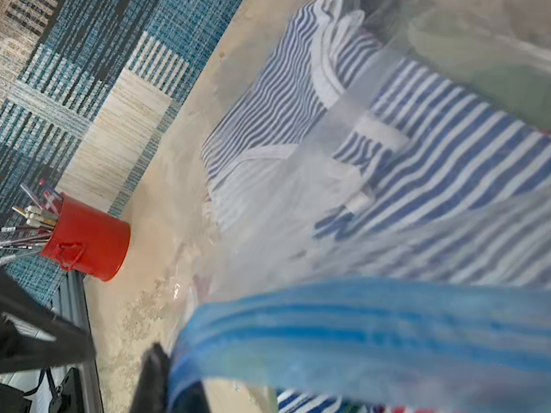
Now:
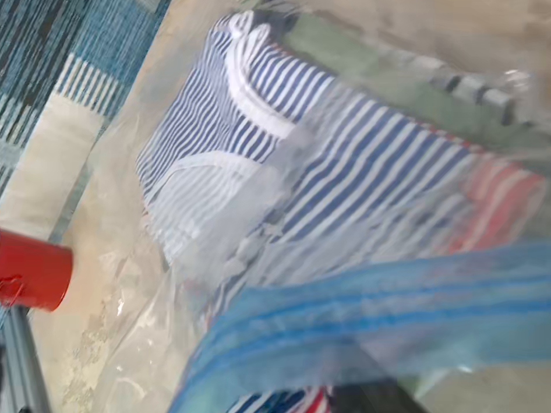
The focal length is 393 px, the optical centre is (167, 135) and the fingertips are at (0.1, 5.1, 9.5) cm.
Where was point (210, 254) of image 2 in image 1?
[273, 250]
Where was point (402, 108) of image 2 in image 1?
[519, 114]
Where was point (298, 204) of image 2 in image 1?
[379, 210]
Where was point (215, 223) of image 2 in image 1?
[283, 219]
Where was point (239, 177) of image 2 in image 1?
[314, 175]
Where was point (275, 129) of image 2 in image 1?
[362, 127]
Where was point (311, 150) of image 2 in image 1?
[402, 153]
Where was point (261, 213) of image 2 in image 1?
[334, 214]
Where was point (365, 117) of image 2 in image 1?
[472, 123]
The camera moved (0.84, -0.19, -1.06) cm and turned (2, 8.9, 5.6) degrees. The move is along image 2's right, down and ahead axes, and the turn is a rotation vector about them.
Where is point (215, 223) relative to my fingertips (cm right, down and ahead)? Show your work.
Match in image 1: (283, 219)
Lens distortion: small, but non-square pixels can throw off triangulation
Estimated depth ≈ 31.1 cm
Right of the camera ≈ 3.8 cm
Down from the camera ≈ 6.5 cm
Offset = (right, down, depth) − fingertips = (3.8, 6.5, 31.1) − (0.1, 5.1, 9.5) = (3.7, 1.4, 21.6) cm
Between the fingers? no
